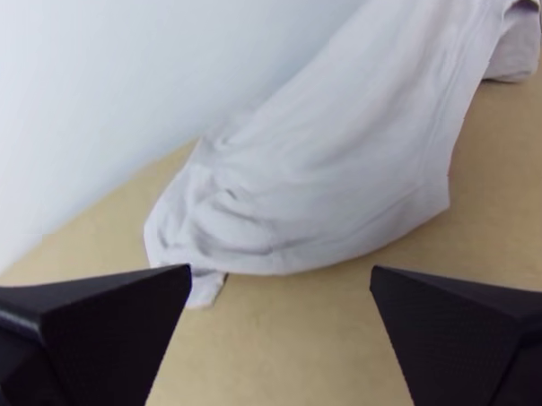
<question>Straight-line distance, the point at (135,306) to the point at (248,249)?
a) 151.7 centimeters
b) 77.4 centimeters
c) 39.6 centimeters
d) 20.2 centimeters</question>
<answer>d</answer>
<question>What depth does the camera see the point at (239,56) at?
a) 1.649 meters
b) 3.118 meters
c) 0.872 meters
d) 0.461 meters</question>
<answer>d</answer>
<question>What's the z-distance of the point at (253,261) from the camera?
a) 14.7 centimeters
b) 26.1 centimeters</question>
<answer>b</answer>
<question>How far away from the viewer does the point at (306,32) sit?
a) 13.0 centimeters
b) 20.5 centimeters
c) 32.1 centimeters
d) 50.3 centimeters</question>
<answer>d</answer>
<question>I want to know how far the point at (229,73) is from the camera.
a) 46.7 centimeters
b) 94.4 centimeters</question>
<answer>a</answer>
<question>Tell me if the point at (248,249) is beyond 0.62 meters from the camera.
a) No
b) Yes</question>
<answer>a</answer>
